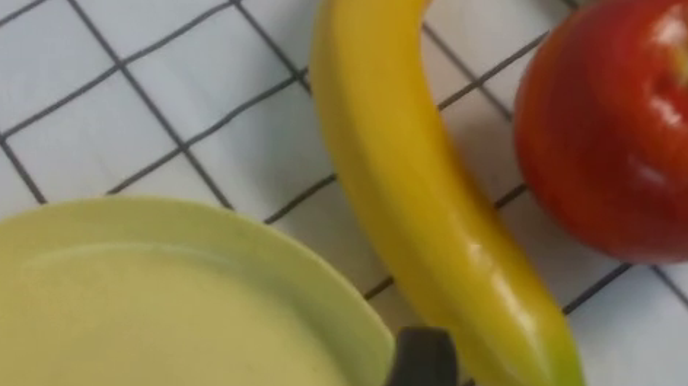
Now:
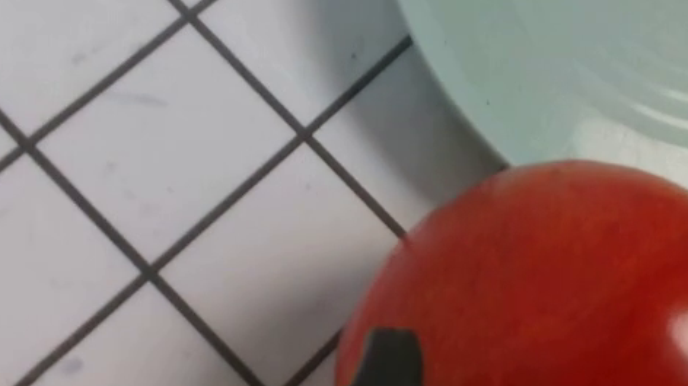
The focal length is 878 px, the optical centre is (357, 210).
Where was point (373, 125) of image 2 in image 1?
out of view
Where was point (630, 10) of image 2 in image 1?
out of view
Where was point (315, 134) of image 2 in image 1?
out of view
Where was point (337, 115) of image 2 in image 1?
out of view
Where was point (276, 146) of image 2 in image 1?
out of view
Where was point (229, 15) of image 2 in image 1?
out of view
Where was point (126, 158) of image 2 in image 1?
out of view
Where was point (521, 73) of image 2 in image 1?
out of view
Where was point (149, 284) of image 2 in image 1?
out of view
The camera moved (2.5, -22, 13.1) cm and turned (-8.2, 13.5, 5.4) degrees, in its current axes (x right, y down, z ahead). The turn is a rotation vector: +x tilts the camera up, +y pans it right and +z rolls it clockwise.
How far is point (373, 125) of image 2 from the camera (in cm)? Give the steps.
Same point in image 1: out of view, so can't triangulate
Depth ≈ 21.0 cm
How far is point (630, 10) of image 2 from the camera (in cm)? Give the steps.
Same point in image 1: out of view, so can't triangulate
Depth ≈ 22.3 cm
